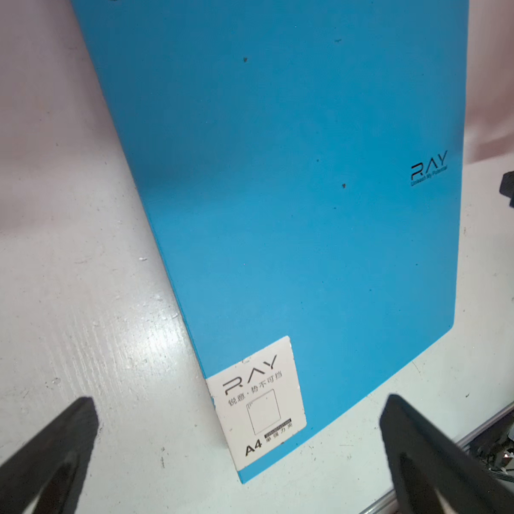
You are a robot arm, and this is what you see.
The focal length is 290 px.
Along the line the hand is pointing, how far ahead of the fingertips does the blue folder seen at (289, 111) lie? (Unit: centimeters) 10.1 cm
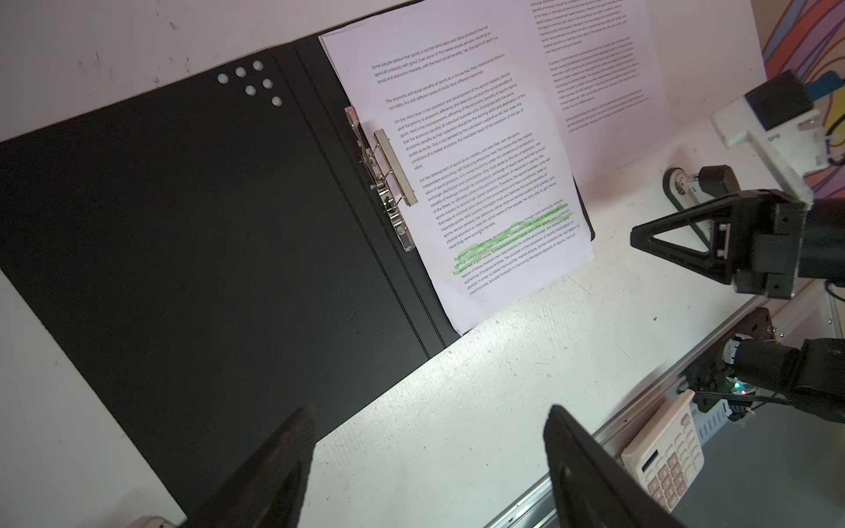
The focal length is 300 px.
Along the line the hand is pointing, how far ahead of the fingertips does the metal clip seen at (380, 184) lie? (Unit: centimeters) 22.2 cm
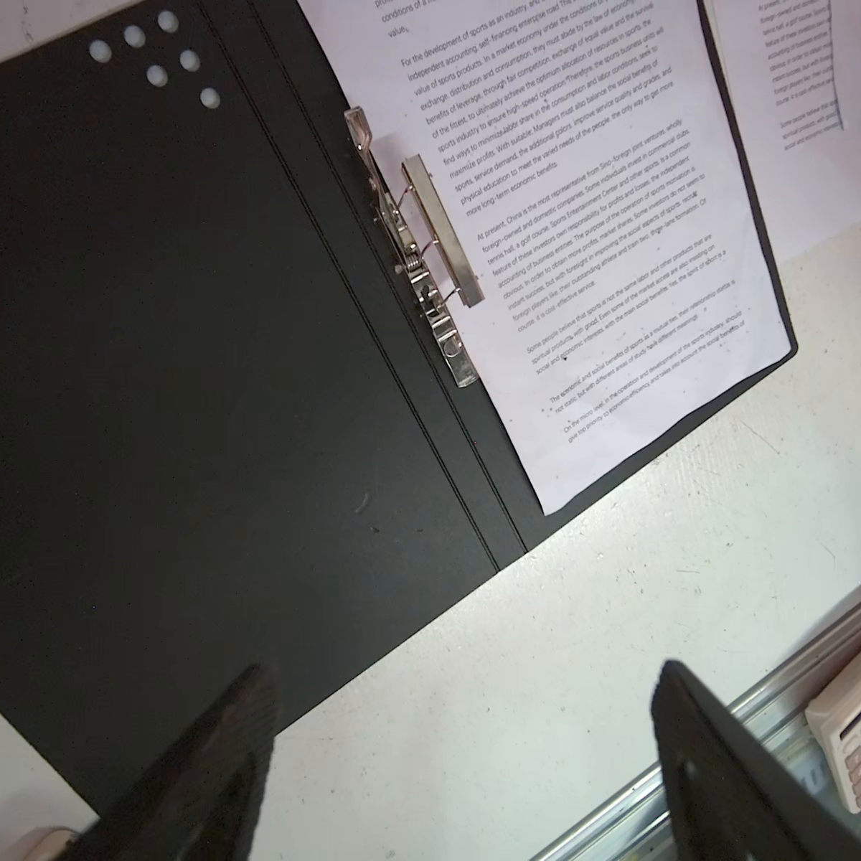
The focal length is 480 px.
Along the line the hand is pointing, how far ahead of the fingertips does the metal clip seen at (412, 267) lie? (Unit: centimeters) 19.4 cm
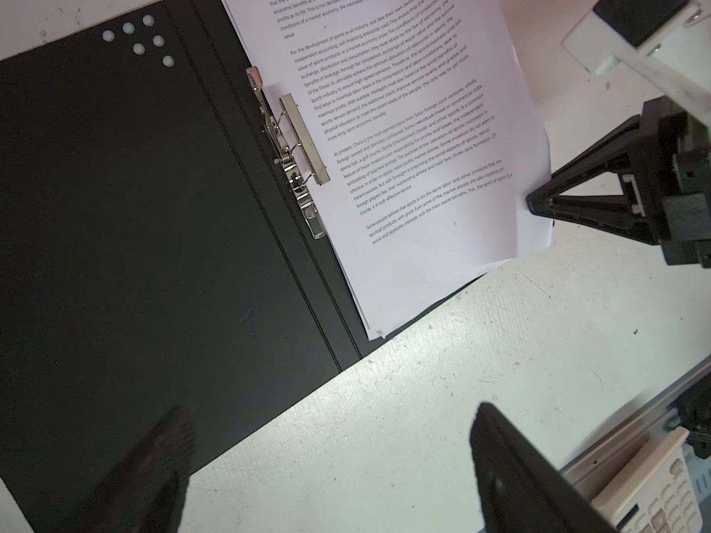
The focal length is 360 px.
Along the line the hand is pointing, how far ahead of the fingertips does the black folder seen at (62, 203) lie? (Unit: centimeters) 17.2 cm
